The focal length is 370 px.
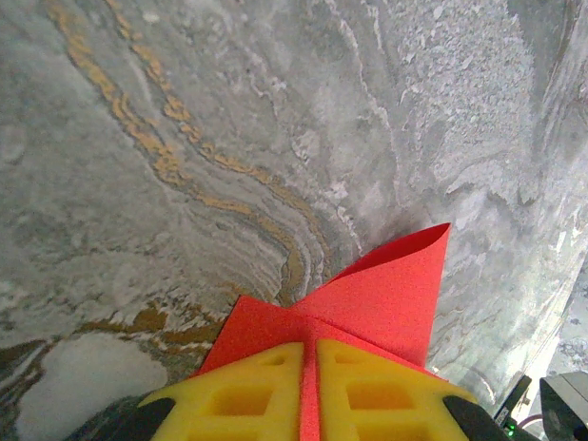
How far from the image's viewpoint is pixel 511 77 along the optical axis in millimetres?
127

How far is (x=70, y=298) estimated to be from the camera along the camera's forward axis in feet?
0.167

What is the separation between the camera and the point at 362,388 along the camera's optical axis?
70 mm

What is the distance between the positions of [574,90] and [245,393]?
0.218m

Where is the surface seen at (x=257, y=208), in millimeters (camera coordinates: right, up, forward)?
(-7, 2, 68)

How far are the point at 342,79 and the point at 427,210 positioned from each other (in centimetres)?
6.1

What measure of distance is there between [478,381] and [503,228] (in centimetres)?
14.6

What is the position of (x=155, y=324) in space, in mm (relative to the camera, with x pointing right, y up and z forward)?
(-23, -17, 62)

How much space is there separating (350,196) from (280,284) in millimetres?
26

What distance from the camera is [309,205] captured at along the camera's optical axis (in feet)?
0.256

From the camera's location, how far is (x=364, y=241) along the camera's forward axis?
0.097m

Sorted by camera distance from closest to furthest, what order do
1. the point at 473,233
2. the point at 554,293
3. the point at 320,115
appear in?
the point at 320,115 < the point at 473,233 < the point at 554,293

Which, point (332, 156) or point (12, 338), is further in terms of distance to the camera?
point (332, 156)

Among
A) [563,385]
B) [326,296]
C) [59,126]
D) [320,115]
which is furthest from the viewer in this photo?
[563,385]

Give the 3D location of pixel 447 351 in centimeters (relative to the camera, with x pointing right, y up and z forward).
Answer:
(7.7, -6.6, 18.5)

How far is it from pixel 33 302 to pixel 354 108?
0.064 metres

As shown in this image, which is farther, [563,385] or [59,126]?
[563,385]

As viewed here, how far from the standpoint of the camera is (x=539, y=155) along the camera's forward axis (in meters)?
0.183

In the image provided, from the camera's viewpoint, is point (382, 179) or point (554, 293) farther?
point (554, 293)

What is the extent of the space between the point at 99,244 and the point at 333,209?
1.91 inches

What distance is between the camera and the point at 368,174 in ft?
0.290

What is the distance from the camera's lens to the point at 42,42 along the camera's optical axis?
0.040 meters

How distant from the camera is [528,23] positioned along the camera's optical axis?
0.401ft
